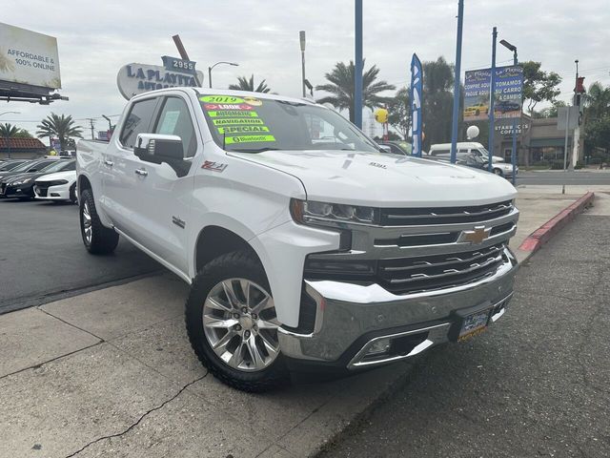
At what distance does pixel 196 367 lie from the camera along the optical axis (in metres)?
3.20

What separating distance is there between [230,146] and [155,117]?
1371 millimetres

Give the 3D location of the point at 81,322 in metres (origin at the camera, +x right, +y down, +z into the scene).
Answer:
(-1.81, 0.76, 3.91)

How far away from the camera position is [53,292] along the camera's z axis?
4.73 m

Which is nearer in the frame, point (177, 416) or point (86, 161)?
point (177, 416)

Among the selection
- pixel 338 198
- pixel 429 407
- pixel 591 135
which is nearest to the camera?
pixel 338 198

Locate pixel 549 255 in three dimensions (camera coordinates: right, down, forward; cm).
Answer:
(341, 37, 675)

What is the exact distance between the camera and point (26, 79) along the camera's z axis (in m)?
37.8

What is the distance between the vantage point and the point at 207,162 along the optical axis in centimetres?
316

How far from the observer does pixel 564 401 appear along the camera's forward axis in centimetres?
293

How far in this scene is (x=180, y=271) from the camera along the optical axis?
141 inches

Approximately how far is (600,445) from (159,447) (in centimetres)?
226

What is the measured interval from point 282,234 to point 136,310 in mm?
2345

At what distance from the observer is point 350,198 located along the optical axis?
2359mm

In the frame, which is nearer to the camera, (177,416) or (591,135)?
(177,416)

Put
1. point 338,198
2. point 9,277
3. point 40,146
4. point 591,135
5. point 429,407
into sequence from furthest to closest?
1. point 40,146
2. point 591,135
3. point 9,277
4. point 429,407
5. point 338,198

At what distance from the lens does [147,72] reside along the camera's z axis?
14.2 m

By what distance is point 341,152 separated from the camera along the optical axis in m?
3.58

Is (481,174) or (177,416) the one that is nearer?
(177,416)

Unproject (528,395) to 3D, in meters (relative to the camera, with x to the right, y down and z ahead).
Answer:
(1.38, 1.03, 2.99)

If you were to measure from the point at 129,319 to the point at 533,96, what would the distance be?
5417 cm

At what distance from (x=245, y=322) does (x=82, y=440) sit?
1005 mm

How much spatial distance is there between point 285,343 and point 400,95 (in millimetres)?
50519
